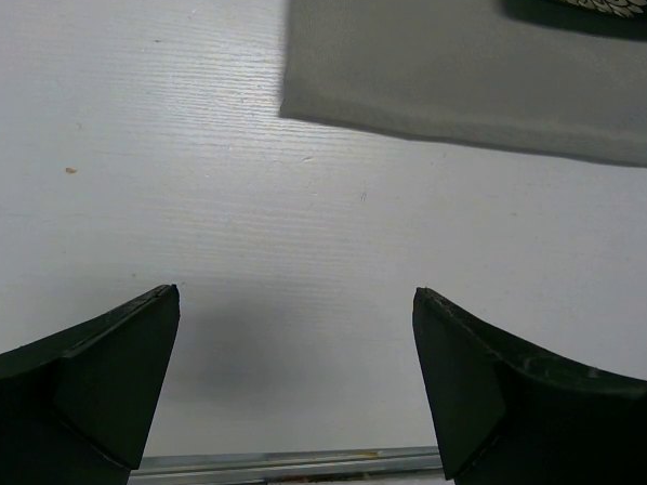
Which one is closer up, point (562,434) or point (609,94)?
[A] point (562,434)
[B] point (609,94)
[A]
How far from the camera would you say point (261,369) is?
[A] 7in
[B] 12in
[B]
Where along the depth axis is point (131,177), counting from the camera?
[A] 23in
[B] 11in
[B]
